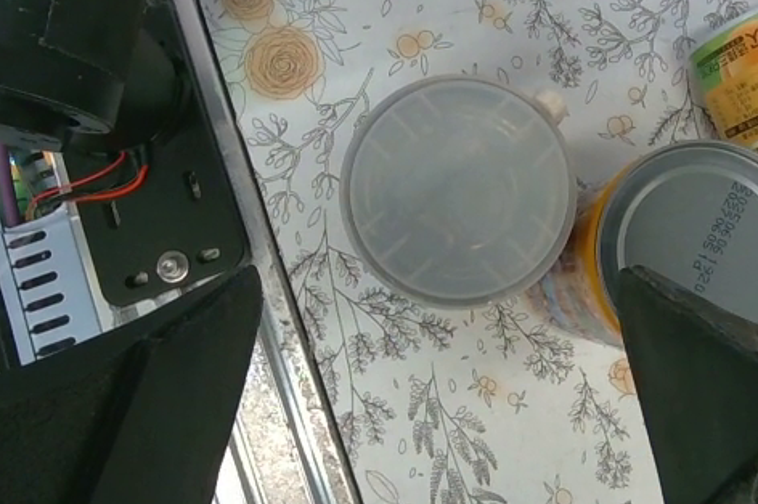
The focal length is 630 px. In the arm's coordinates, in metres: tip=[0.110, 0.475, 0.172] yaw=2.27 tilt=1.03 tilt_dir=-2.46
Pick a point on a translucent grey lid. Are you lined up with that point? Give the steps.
Translucent grey lid: at (460, 186)
Going straight down, the gripper lands at: (437, 279)
Gap right in the picture ≈ 0.006 m
Gap up in the picture ≈ 0.025 m
Picture right, in the arm's axes = (cos(yaw), sin(yaw)) = (cos(2.27), sin(2.27)) = (-0.644, 0.765)
Picture up, in the arm's axes = (-sin(yaw), cos(yaw)) = (-0.765, -0.644)
Move = gap right × picture right + gap up × picture up = 0.006 × (-0.644, 0.765) + 0.025 × (-0.765, -0.644) = (-0.023, -0.012) m
Target = tip + move = (0.110, 0.475) + (-0.023, -0.012) = (0.087, 0.463) m
Distance to move = √((-0.023)² + (-0.012)²) = 0.026 m
Lined up (within 0.02 m)? 0.026 ≥ 0.02, so no
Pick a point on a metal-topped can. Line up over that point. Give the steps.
Metal-topped can: at (705, 214)
Going straight down, the gripper lands at: (437, 279)
Gap right in the picture ≈ 0.076 m
Gap up in the picture ≈ 0.019 m
Picture right, in the arm's axes = (cos(yaw), sin(yaw)) = (cos(2.27), sin(2.27)) = (-0.644, 0.765)
Picture up, in the arm's axes = (-sin(yaw), cos(yaw)) = (-0.765, -0.644)
Move = gap right × picture right + gap up × picture up = 0.076 × (-0.644, 0.765) + 0.019 × (-0.765, -0.644) = (-0.063, 0.046) m
Target = tip + move = (0.110, 0.475) + (-0.063, 0.046) = (0.047, 0.521) m
Distance to move = √((-0.063)² + 0.046²) = 0.078 m
Already lined up (within 0.02 m)? 0.078 ≥ 0.02, so no
